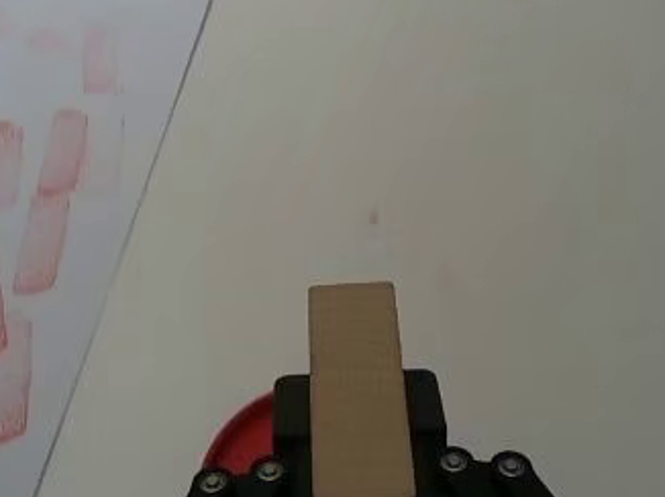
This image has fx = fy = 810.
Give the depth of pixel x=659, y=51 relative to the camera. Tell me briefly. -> Roughly 0.328 m.
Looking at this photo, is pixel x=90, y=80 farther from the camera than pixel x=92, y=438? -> Yes.
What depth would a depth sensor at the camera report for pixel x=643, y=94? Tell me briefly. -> 0.313 m.
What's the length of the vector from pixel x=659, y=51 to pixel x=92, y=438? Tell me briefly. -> Roughly 0.265 m.
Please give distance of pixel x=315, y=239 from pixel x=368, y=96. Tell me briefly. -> Estimated: 0.069 m.
